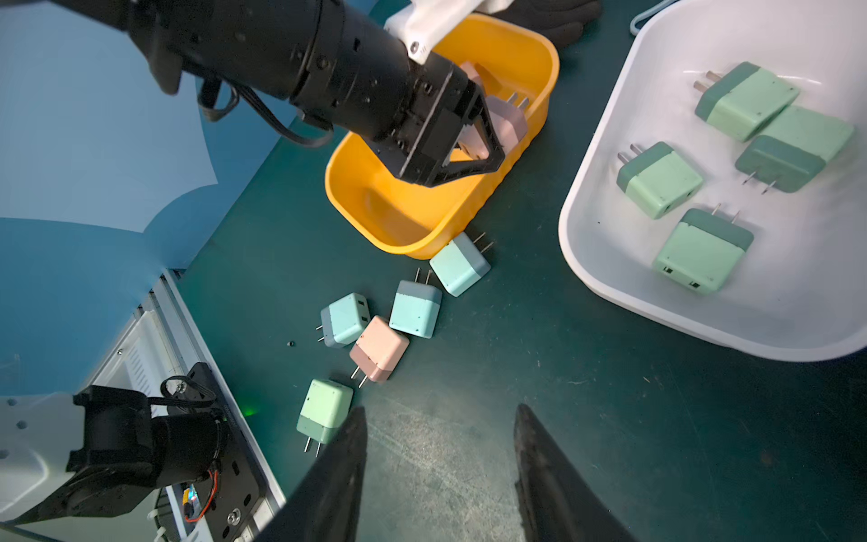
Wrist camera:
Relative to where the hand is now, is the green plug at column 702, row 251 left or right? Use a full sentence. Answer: With the gripper as reference, the green plug at column 702, row 251 sits to the right.
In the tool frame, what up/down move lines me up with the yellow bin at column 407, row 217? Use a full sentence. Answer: In the end effector's frame, the vertical correction needed to align with the yellow bin at column 407, row 217 is 1.3 in down.
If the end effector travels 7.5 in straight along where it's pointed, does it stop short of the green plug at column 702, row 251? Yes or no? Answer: No.
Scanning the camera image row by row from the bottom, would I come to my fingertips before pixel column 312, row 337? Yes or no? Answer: Yes.
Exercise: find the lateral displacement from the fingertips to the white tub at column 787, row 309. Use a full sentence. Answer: The lateral move that lines the hand up with the white tub is 9.3 in to the right.
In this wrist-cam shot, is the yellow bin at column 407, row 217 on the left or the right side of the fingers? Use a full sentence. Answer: To grasp the yellow bin, the jaws have to slide left.
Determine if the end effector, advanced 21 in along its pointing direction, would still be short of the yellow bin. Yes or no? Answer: No.
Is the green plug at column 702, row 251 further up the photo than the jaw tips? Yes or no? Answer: Yes.
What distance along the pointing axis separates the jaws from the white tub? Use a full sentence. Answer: The approach depth from the fingertips to the white tub is about 4.3 in.
